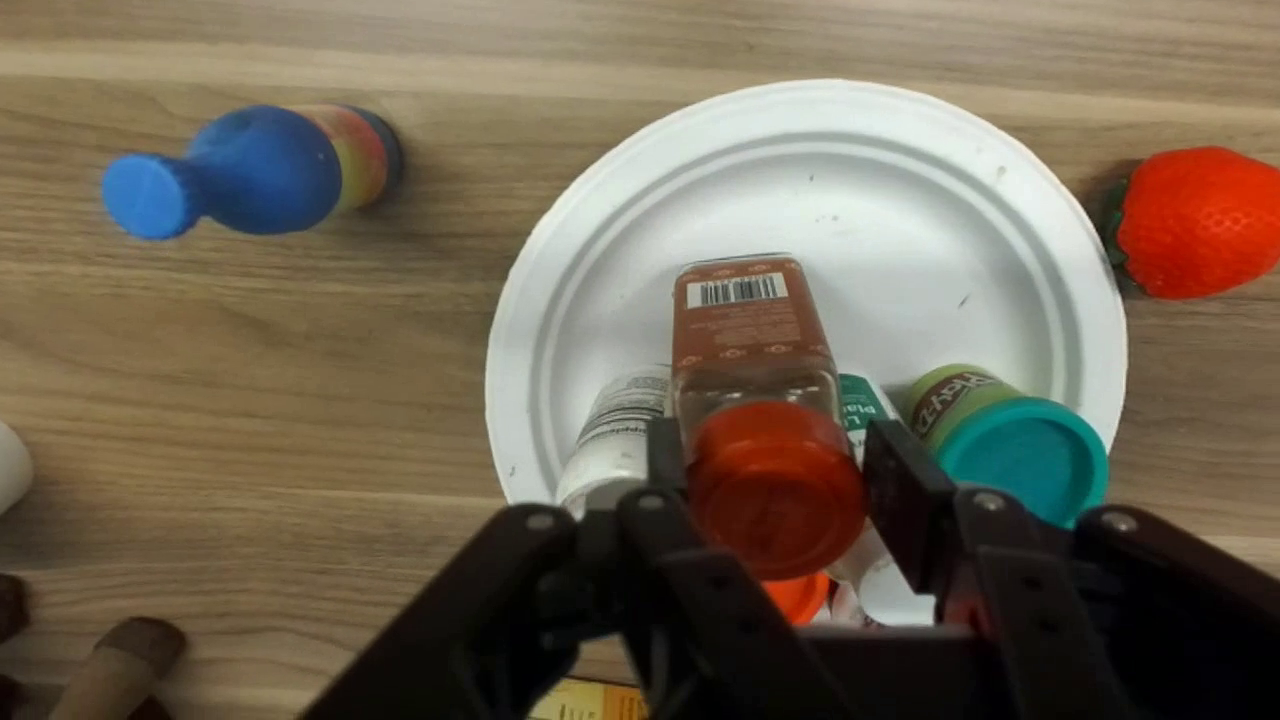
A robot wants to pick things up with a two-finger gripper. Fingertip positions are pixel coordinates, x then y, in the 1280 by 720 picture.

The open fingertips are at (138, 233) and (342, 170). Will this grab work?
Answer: Yes

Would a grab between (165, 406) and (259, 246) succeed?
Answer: No

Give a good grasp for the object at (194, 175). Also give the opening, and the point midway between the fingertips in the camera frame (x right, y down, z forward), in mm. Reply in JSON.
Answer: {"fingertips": [[186, 272], [288, 85]], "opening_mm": 55, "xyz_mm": [-97, -43, 174]}

